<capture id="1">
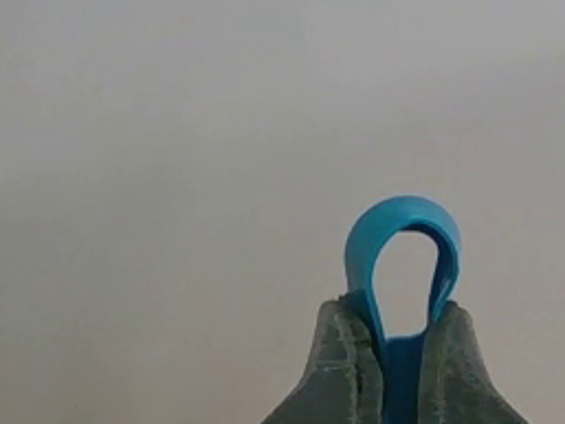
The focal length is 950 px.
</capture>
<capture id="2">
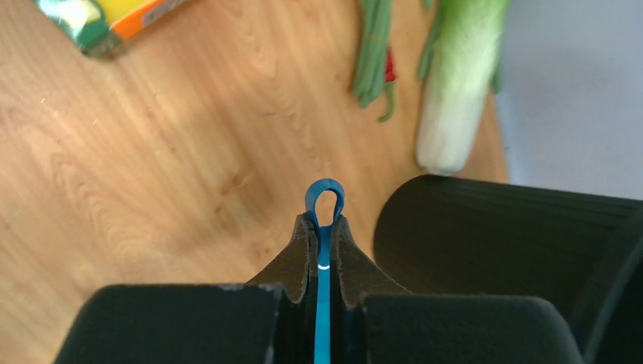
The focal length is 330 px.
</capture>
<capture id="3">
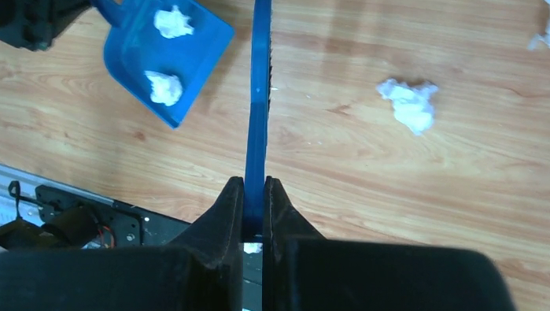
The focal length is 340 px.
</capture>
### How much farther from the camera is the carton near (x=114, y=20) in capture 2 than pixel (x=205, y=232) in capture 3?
14.0 centimeters

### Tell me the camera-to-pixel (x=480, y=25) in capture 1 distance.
around 32.9 centimeters

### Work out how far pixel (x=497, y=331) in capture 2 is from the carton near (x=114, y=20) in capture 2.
around 28.4 centimeters

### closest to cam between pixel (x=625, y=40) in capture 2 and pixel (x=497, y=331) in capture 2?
pixel (x=497, y=331) in capture 2

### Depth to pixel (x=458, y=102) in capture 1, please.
around 35.3 centimeters

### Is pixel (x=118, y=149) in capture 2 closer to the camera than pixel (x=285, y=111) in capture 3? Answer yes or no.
yes

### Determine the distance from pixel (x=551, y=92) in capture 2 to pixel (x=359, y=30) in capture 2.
around 31.0 centimeters

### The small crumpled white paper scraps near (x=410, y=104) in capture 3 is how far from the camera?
around 31.2 centimeters

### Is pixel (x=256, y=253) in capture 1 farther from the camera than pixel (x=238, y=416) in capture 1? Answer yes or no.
no

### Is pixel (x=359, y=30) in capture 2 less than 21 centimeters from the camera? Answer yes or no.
no

